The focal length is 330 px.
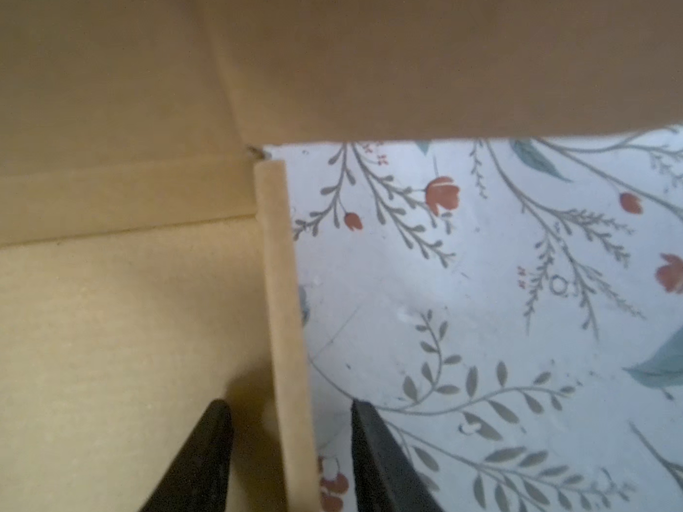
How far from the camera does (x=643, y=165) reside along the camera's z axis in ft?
0.414

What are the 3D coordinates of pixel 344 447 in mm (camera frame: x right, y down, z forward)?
(0, 55, 107)

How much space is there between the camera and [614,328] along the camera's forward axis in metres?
0.122

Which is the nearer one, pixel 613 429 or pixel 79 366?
pixel 79 366

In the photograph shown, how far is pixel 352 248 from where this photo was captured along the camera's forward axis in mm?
109

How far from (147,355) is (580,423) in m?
0.137

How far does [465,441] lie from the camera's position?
0.371 ft

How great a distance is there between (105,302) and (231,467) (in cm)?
6.2

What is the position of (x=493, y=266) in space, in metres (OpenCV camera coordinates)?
(0.048, 0.003, 0.117)

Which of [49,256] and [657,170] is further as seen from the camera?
[657,170]

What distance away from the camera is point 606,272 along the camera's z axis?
0.402 feet

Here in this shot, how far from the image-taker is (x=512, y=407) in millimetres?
116

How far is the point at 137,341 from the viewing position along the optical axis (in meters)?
0.096

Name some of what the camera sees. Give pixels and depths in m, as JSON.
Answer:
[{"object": "floor", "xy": [28, 355], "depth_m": 0.089}]

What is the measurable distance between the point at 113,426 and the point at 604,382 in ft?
0.505

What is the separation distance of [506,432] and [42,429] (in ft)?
0.468

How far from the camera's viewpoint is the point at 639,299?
124 mm
